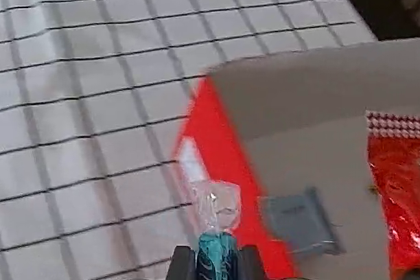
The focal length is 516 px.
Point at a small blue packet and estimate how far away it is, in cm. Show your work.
Location: (300, 218)
Opposite edges: (286, 195), (313, 256)
Size in the image = √((313 - 286)² + (256 - 195)²) = 67 px
Real size ≈ 5.3 cm
Depth = focal length · real size / size in the image = 516 · 5.3 / 67 = 40.8 cm
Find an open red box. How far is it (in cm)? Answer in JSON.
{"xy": [220, 152], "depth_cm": 33.1}
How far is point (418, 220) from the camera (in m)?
0.187
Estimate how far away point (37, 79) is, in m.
0.416
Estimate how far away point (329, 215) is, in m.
0.428
